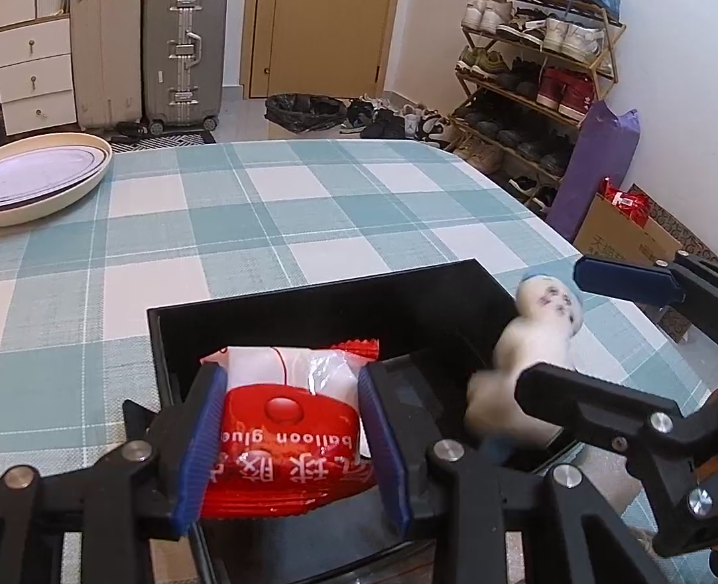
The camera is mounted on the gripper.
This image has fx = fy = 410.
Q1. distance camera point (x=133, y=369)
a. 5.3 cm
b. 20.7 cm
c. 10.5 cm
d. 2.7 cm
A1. b

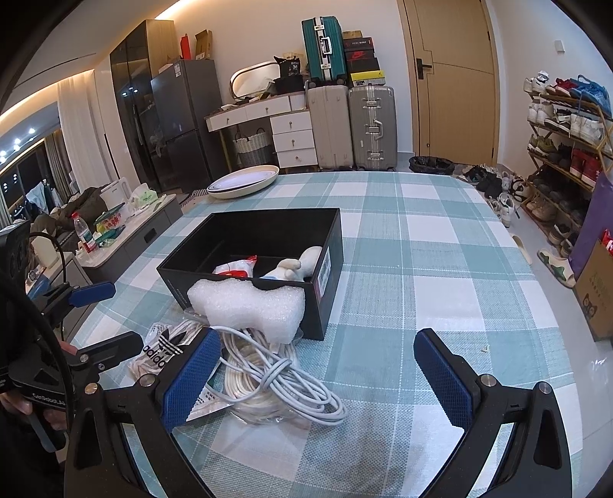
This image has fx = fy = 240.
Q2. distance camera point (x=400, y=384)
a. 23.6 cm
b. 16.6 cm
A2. b

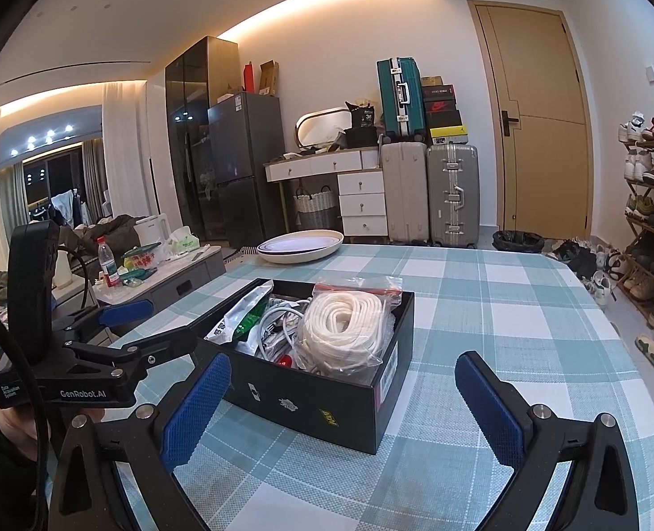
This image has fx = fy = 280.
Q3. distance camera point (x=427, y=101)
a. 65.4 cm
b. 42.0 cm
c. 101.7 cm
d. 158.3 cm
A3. d

